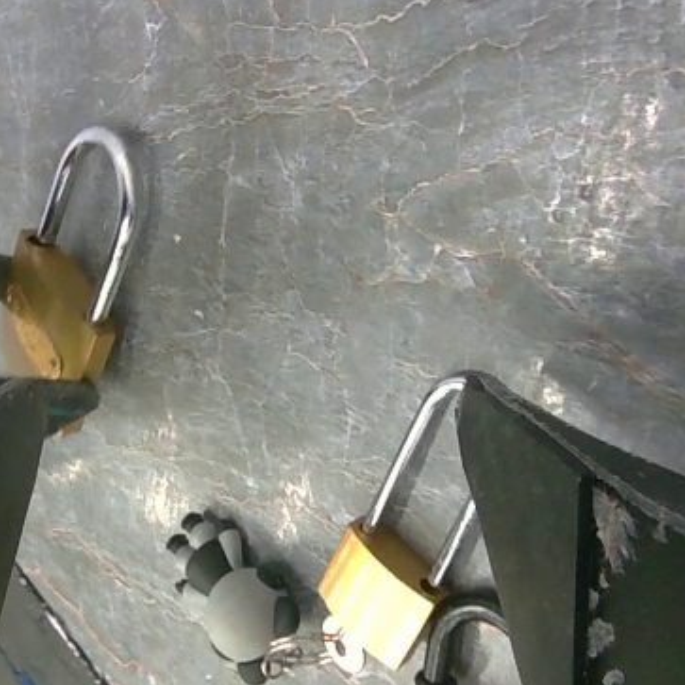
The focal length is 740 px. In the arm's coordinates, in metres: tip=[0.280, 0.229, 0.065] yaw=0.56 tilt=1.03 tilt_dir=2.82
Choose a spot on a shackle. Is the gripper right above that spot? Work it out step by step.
Shackle: pixel (95, 138)
Going straight down, the gripper lands at: (406, 356)
Offset right in the picture ≈ -0.137 m
Offset up in the picture ≈ 0.061 m
Picture right, in the arm's axes = (cos(yaw), sin(yaw)) = (cos(0.56), sin(0.56)) = (0.847, 0.531)
Picture up, in the arm's axes = (-sin(yaw), cos(yaw)) = (-0.531, 0.847)
Move = offset right × picture right + offset up × picture up = -0.137 × (0.847, 0.531) + 0.061 × (-0.531, 0.847) = (-0.148, -0.021) m
Goal = tip + move = (0.280, 0.229) + (-0.148, -0.021) = (0.132, 0.208) m
Distance to move = √((-0.148)² + (-0.021)²) = 0.149 m
Lined up (within 0.02 m)? 0.149 ≥ 0.02, so no
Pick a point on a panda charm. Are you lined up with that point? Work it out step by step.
Panda charm: pixel (246, 604)
Going straight down, the gripper lands at: (406, 356)
Offset right in the picture ≈ -0.047 m
Offset up in the picture ≈ -0.082 m
Picture right, in the arm's axes = (cos(yaw), sin(yaw)) = (cos(0.56), sin(0.56)) = (0.847, 0.531)
Picture up, in the arm's axes = (-sin(yaw), cos(yaw)) = (-0.531, 0.847)
Move = offset right × picture right + offset up × picture up = -0.047 × (0.847, 0.531) + (-0.082) × (-0.531, 0.847) = (0.004, -0.094) m
Goal = tip + move = (0.280, 0.229) + (0.004, -0.094) = (0.284, 0.135) m
Distance to move = √(0.004² + (-0.094)²) = 0.094 m
Lined up (within 0.02 m)? 0.094 ≥ 0.02, so no
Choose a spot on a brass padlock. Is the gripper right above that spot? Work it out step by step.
Brass padlock: pixel (57, 331)
Going straight down, the gripper lands at: (406, 356)
Offset right in the picture ≈ -0.139 m
Offset up in the picture ≈ -0.009 m (measured parallel to the ground, though from here the point appears above the landing spot)
Picture right, in the arm's axes = (cos(yaw), sin(yaw)) = (cos(0.56), sin(0.56)) = (0.847, 0.531)
Picture up, in the arm's axes = (-sin(yaw), cos(yaw)) = (-0.531, 0.847)
Move = offset right × picture right + offset up × picture up = -0.139 × (0.847, 0.531) + (-0.009) × (-0.531, 0.847) = (-0.113, -0.081) m
Goal = tip + move = (0.280, 0.229) + (-0.113, -0.081) = (0.167, 0.148) m
Distance to move = √((-0.113)² + (-0.081)²) = 0.139 m
Lined up (within 0.02 m)? 0.139 ≥ 0.02, so no
